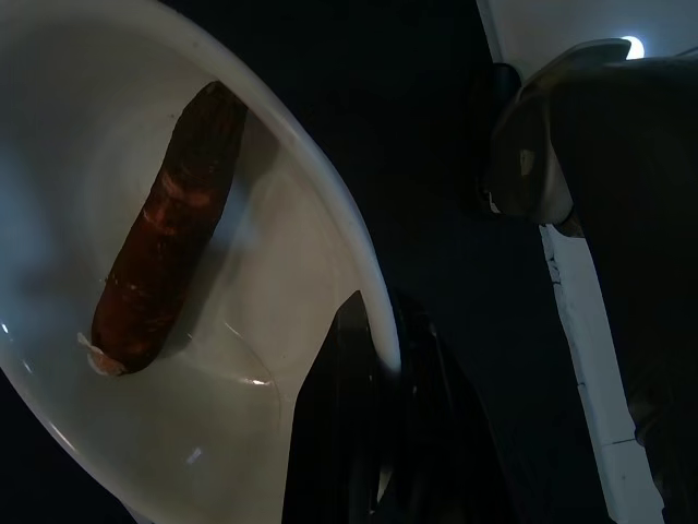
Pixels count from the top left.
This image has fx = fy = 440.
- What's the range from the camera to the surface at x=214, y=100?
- Approximately 9.9 centimeters.
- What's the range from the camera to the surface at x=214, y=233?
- Approximately 13.6 centimeters.
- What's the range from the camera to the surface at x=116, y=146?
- Approximately 13.4 centimeters.
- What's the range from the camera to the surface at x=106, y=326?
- Approximately 14.5 centimeters.
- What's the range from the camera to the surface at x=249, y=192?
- Approximately 12.2 centimeters.
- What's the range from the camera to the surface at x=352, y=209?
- Approximately 7.2 centimeters.
